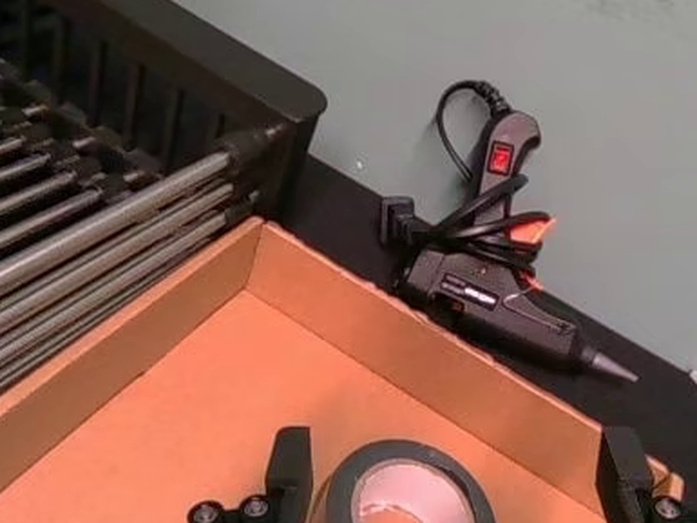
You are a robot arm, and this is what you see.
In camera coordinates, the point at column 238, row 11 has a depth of 16.3 in.
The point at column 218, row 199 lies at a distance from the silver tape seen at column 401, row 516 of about 5.4 in.
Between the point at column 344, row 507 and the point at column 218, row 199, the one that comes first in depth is the point at column 344, row 507.
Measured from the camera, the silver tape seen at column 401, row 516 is 10.4 in away.
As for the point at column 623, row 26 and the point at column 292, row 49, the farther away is the point at column 292, row 49.
